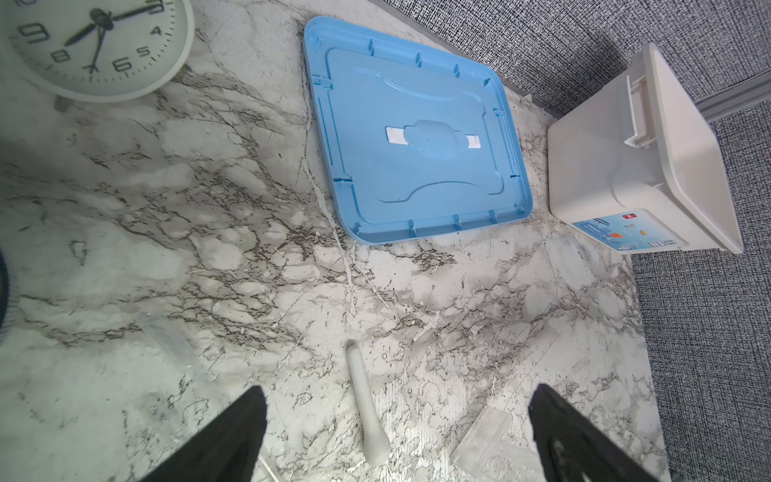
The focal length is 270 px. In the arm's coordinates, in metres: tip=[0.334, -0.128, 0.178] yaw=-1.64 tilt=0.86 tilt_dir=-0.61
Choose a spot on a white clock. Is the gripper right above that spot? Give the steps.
White clock: pixel (100, 51)
Where the gripper would land: (293, 354)
Gap right in the image ≈ -0.142 m
Gap up in the image ≈ 0.185 m
Image right, in the arm's axes = (cos(yaw), sin(yaw)) = (cos(-1.64), sin(-1.64)) = (-0.069, -0.998)
Image up, in the arm's axes = (-sin(yaw), cos(yaw)) = (0.998, -0.069)
Move = gap right · image right + gap up · image up = -0.142 · (-0.069, -0.998) + 0.185 · (0.998, -0.069) = (0.194, 0.129) m
Target = tip + move = (0.334, -0.128) + (0.194, 0.129) = (0.528, 0.001) m
Length of the move = √(0.194² + 0.129²) = 0.233 m
Lined up (within 0.02 m)? 0.233 ≥ 0.02, so no
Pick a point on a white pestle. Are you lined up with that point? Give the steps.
White pestle: pixel (376, 439)
Where the gripper would land: (293, 354)
Gap right in the image ≈ 0.073 m
Gap up in the image ≈ -0.070 m
Image right, in the arm's axes = (cos(yaw), sin(yaw)) = (cos(-1.64), sin(-1.64)) = (-0.069, -0.998)
Image up, in the arm's axes = (-sin(yaw), cos(yaw)) = (0.998, -0.069)
Move = gap right · image right + gap up · image up = 0.073 · (-0.069, -0.998) + (-0.070) · (0.998, -0.069) = (-0.075, -0.068) m
Target = tip + move = (0.334, -0.128) + (-0.075, -0.068) = (0.259, -0.196) m
Length of the move = √((-0.075)² + (-0.068)²) = 0.101 m
Lined up (within 0.02 m)? 0.101 ≥ 0.02, so no
